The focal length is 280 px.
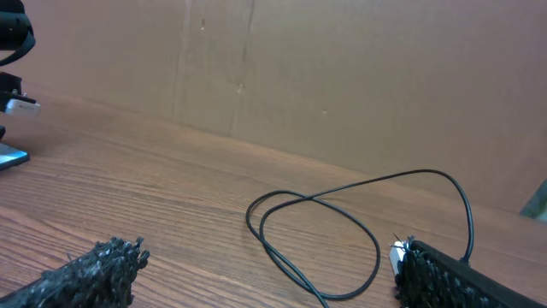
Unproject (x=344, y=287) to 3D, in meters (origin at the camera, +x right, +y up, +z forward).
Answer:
(0.086, -0.159, 0.325)

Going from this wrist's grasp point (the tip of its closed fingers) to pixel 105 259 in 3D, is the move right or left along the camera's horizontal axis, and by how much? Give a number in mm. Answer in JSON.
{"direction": "left", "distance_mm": 47}

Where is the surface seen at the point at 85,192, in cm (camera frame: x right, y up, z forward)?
(-25.6, -5.5, 37.8)

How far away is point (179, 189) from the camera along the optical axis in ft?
1.414

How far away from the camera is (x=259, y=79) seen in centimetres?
59.8

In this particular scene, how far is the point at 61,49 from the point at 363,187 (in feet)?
2.471

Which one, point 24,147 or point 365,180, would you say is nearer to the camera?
point 24,147

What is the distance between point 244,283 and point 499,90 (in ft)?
1.932

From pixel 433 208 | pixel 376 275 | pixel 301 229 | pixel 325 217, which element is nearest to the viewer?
pixel 376 275

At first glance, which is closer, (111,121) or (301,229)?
(301,229)

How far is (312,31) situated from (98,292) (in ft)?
1.853

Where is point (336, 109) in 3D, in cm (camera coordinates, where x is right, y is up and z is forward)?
(14.0, 9.2, 59.4)

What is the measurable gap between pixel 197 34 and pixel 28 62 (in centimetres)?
44.5

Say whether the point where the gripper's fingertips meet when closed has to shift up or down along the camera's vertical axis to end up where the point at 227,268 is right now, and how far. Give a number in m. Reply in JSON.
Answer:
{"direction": "down", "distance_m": 0.097}

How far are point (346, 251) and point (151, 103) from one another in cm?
53.8

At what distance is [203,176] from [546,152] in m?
0.681

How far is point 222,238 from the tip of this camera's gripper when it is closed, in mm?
279

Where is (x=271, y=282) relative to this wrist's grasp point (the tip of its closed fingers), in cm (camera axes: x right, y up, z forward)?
(0.1, -11.1, 21.6)

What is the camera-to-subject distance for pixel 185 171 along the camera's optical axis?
481 millimetres

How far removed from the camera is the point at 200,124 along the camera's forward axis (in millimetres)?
656

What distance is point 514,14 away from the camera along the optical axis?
19.27 inches

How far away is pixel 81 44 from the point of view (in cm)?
63.5

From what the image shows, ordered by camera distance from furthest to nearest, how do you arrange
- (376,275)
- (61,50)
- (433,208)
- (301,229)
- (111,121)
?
(61,50) → (111,121) → (433,208) → (301,229) → (376,275)

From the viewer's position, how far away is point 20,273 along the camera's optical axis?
0.261m

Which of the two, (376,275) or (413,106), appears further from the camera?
(413,106)

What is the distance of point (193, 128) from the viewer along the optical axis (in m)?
0.653

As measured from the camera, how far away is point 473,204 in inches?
23.82
